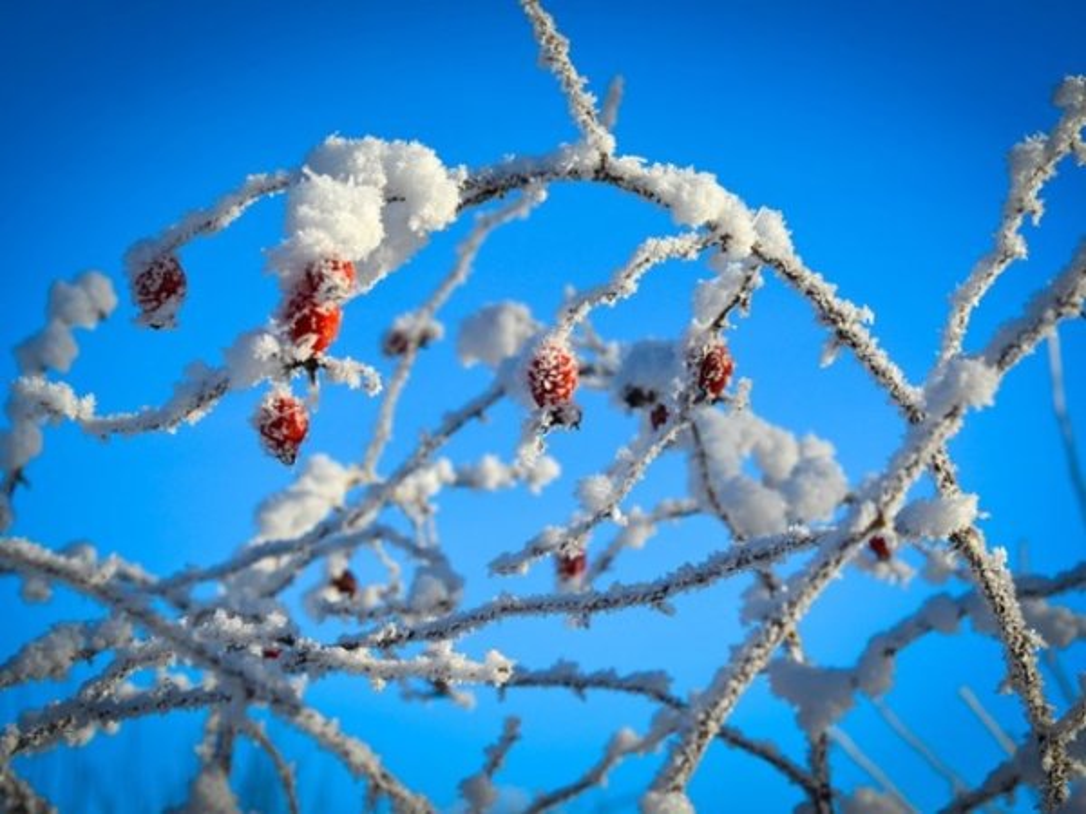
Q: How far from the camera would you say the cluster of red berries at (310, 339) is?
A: 24.3 centimetres
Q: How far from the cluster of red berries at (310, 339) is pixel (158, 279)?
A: 7.0 centimetres
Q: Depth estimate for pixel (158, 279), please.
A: 28.2 centimetres
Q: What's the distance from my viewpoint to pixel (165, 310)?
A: 28.9 centimetres
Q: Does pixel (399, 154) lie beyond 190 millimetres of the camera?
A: yes
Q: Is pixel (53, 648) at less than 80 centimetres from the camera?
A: yes
